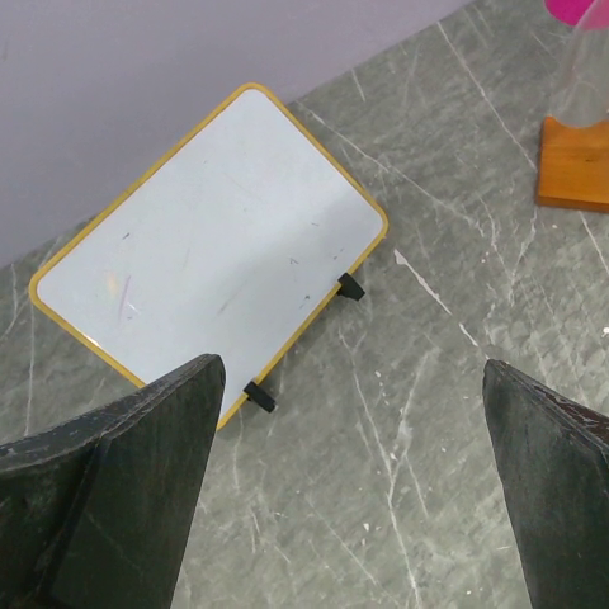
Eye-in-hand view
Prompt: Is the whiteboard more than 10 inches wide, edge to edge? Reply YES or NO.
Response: NO.

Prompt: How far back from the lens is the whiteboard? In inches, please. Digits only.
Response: 19.0

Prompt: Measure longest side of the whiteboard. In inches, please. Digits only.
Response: 11.6

